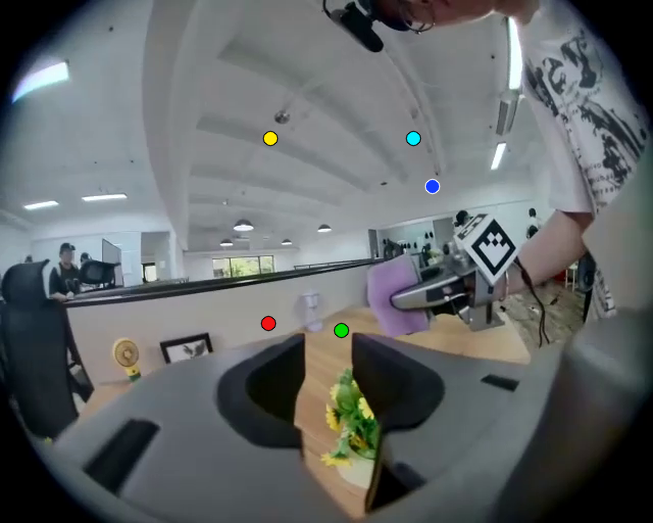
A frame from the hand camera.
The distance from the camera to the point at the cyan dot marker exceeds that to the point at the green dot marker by 6.9 ft.
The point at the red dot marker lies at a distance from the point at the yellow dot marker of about 11.9 ft.
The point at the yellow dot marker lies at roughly 8.7 ft from the camera.
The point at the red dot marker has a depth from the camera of 1.8 ft.
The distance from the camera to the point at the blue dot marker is 13.7 ft.
